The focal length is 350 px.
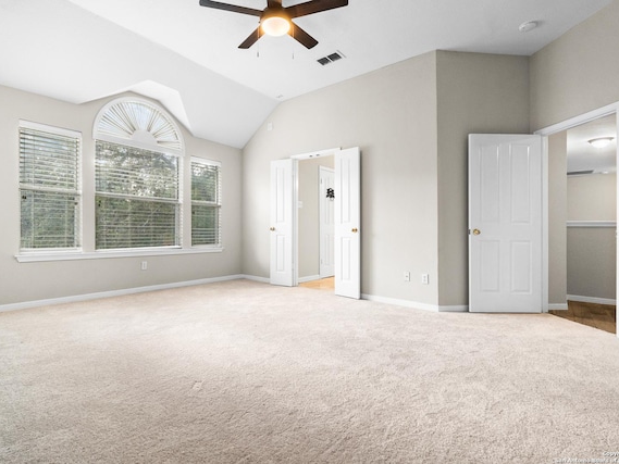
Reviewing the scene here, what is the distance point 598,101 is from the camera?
3.42m

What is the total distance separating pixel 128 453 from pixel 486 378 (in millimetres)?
2124

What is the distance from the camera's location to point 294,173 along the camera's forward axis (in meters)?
5.97

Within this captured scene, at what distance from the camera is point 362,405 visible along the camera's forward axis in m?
1.95

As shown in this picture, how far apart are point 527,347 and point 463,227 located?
1684 millimetres

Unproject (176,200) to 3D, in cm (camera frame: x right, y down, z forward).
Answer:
(-228, -54, 592)

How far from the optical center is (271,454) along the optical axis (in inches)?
59.5

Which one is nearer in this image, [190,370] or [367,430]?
[367,430]

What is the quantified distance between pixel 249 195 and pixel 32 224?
11.3 feet

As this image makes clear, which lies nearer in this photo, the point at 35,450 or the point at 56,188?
the point at 35,450

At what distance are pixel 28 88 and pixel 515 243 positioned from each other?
6.17m

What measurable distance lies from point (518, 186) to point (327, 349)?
9.98 ft

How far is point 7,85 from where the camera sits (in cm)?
405

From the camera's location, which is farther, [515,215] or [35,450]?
[515,215]

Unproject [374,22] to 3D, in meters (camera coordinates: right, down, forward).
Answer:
(0.68, -2.21, 3.69)

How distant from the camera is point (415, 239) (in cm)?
447

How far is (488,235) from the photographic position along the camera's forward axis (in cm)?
422

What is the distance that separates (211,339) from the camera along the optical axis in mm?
3086

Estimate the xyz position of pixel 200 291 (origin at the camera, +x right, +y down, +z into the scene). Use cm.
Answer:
(-171, 94, 542)

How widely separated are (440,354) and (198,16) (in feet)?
13.0

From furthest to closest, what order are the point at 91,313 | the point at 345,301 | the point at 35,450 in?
the point at 345,301, the point at 91,313, the point at 35,450

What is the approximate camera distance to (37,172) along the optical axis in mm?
4336

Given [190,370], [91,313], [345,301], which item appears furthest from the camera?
[345,301]
